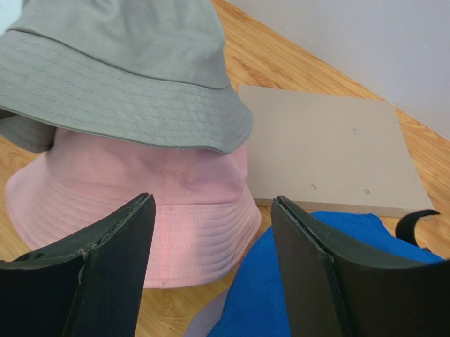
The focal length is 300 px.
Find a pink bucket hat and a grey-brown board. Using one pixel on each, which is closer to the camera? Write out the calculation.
Pink bucket hat: pixel (96, 170), depth ≈ 22.9 cm
Grey-brown board: pixel (331, 159), depth ≈ 49.6 cm
Compare the depths: 22.9 < 49.6
Answer: pink bucket hat
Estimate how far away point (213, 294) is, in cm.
38.7
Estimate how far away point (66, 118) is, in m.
0.166
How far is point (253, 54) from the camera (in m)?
0.606
